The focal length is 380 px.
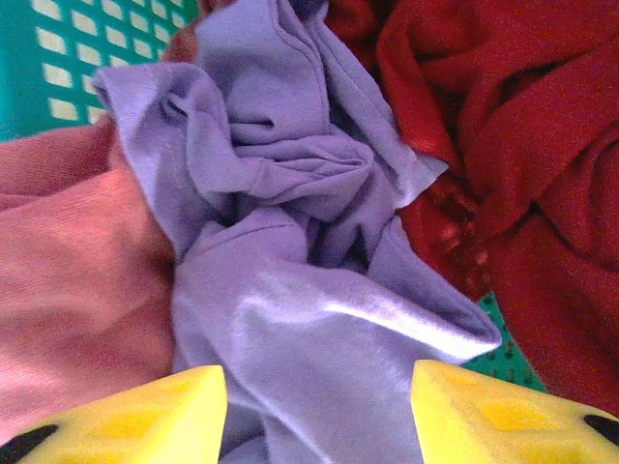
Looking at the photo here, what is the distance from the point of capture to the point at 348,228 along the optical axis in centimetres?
12.5

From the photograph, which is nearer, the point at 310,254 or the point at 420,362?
the point at 420,362

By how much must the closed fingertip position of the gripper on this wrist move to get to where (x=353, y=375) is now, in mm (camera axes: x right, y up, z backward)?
(11, -7, -21)

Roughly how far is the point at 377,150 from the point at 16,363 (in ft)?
0.398

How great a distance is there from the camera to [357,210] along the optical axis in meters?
0.123

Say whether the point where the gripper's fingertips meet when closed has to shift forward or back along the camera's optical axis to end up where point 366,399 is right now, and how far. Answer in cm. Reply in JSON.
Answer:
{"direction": "forward", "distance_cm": 2.1}

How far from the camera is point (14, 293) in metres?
0.092

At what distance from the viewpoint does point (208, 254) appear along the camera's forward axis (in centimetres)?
12.2

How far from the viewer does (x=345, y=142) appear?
118mm

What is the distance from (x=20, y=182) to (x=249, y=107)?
68 mm

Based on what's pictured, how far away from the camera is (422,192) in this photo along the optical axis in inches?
6.00

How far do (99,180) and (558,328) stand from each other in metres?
0.155

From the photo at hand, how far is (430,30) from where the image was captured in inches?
4.97

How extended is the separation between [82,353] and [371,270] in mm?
89

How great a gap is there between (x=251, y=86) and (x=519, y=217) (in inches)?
4.16

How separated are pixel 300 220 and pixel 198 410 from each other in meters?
0.069

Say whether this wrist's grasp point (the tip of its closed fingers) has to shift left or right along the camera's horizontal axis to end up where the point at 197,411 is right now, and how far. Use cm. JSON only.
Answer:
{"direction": "left", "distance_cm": 2.4}

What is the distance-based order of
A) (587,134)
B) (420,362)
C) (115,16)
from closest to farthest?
(420,362)
(587,134)
(115,16)

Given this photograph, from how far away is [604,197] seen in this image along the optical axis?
0.118 m

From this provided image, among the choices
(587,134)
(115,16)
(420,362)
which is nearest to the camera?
(420,362)

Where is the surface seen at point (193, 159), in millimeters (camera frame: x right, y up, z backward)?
(-38, 23, -120)

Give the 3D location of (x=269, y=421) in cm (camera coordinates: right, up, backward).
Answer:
(-1.4, -6.3, -12.4)

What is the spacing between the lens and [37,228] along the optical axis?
0.305 feet

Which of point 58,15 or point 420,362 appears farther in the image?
point 58,15

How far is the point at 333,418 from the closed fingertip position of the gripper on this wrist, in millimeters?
30

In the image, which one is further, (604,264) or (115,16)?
(115,16)

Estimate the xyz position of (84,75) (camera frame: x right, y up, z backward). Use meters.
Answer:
(-0.077, 0.053, -0.126)
